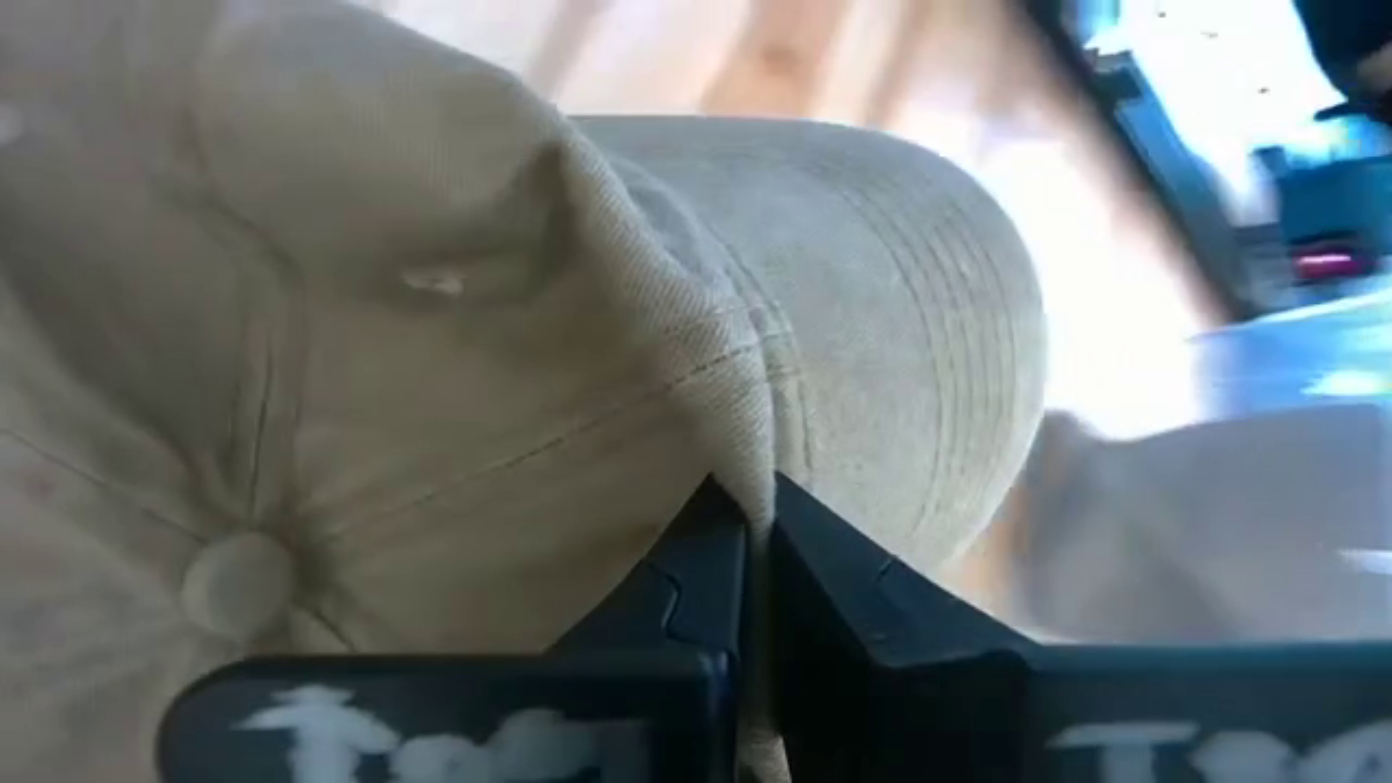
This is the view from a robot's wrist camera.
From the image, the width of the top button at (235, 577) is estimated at 2 cm.
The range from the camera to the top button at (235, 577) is 14 cm.
